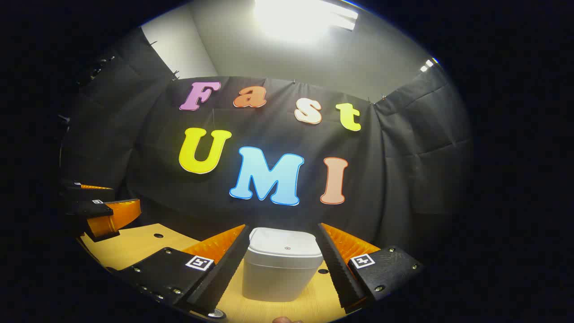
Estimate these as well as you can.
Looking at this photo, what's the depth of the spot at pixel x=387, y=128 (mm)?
roughly 855 mm
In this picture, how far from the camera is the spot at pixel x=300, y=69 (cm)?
roughly 112.2 cm
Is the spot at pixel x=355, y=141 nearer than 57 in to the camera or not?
yep
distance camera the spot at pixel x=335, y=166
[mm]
roughly 785 mm
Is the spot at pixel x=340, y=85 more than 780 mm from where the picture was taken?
yep
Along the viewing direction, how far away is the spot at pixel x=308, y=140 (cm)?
roughly 79.6 cm
